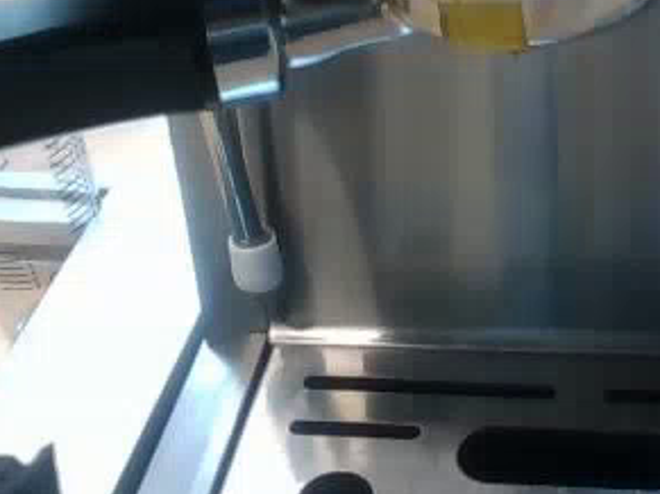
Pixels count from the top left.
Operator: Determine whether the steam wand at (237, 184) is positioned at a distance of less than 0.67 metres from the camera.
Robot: Yep
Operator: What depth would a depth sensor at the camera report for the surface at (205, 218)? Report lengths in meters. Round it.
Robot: 0.37
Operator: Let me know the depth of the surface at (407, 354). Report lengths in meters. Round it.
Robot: 0.37
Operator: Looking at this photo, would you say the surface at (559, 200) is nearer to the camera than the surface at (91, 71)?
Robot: Nope
